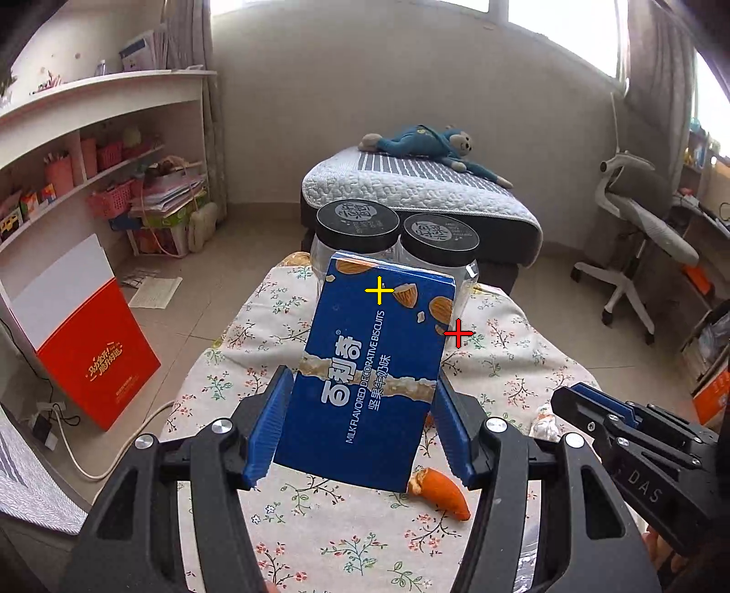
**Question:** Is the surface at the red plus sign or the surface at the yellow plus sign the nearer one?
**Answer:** It looks like the surface at the yellow plus sign is nearer.

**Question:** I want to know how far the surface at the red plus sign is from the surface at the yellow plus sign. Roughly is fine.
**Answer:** Close to 31 centimetres.

